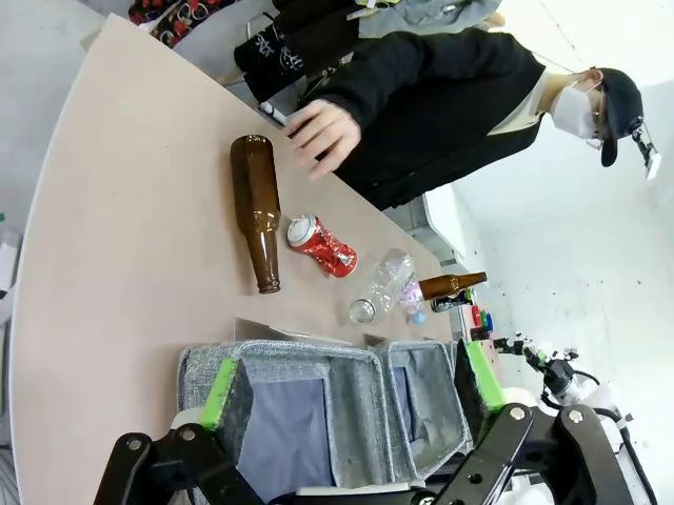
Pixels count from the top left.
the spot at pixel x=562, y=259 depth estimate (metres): 3.10
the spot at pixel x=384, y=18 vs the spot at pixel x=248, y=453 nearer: spot at pixel x=248, y=453
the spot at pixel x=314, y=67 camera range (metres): 1.48
